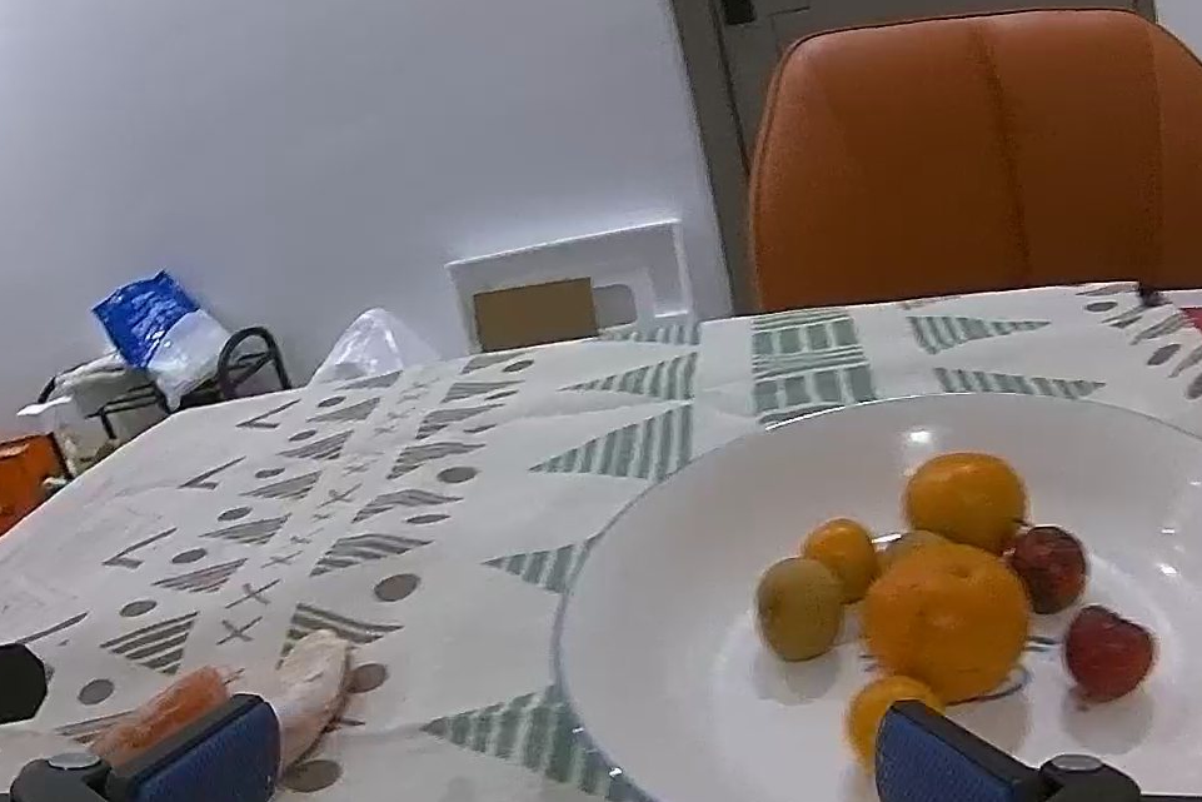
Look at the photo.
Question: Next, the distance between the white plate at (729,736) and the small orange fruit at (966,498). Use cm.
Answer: 10.0 cm

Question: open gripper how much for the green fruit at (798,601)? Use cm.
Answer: 2.4 cm

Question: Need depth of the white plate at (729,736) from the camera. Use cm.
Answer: 23.5 cm

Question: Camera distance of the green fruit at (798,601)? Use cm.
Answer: 25.2 cm

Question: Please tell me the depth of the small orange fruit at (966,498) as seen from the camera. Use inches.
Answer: 10.2 in

